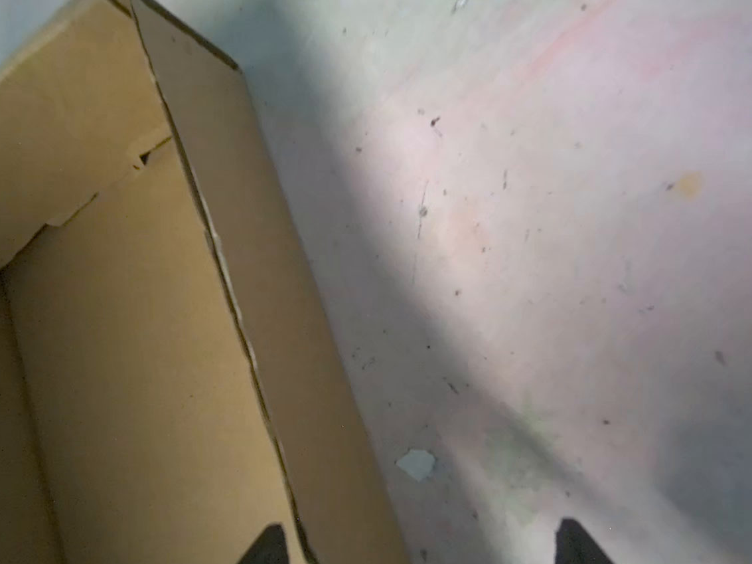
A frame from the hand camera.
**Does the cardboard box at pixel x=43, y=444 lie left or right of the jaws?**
Left.

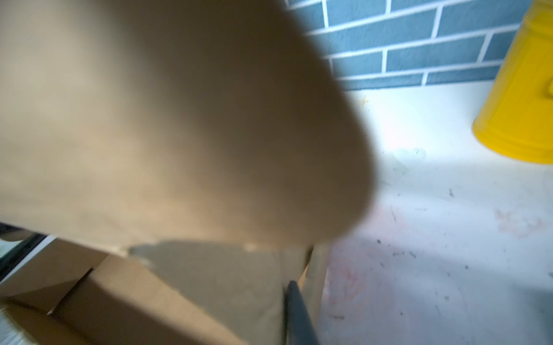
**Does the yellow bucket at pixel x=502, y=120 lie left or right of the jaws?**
Right.

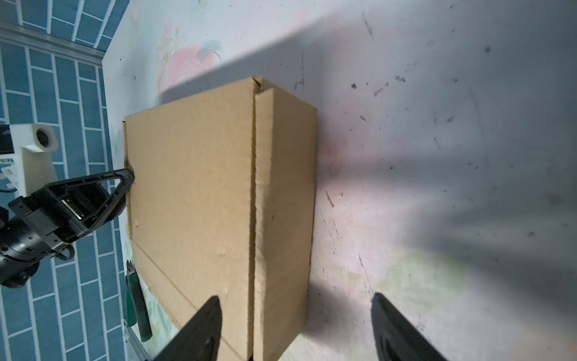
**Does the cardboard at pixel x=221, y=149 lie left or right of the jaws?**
Left.

